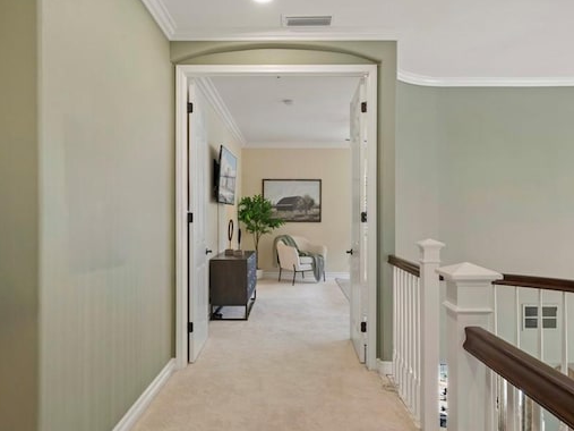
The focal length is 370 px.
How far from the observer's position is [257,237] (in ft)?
22.8

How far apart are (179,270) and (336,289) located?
360 cm

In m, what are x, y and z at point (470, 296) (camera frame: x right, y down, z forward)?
(0.54, 0.24, 1.07)

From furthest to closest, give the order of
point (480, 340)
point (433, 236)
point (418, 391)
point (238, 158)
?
point (238, 158) > point (433, 236) > point (418, 391) > point (480, 340)

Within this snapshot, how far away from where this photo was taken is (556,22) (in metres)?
2.77

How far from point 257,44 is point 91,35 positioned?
144cm

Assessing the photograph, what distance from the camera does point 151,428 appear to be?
204cm

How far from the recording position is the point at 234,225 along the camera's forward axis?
256 inches

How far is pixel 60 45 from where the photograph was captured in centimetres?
143

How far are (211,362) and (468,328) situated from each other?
2.38m

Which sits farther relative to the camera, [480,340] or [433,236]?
[433,236]

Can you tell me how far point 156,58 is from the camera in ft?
8.42

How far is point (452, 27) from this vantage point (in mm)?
2831

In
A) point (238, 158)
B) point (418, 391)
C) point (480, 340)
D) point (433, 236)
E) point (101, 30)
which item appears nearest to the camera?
point (480, 340)

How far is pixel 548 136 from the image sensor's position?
13.3 ft

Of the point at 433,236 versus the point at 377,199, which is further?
the point at 433,236

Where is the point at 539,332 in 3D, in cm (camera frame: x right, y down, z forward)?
(139, 65, 202)

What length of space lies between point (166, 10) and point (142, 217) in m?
1.42

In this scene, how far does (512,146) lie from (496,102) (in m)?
0.52

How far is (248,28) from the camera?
109 inches

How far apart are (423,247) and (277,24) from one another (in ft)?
6.24

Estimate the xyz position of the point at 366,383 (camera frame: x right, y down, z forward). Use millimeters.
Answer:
(558, 1186, 2582)
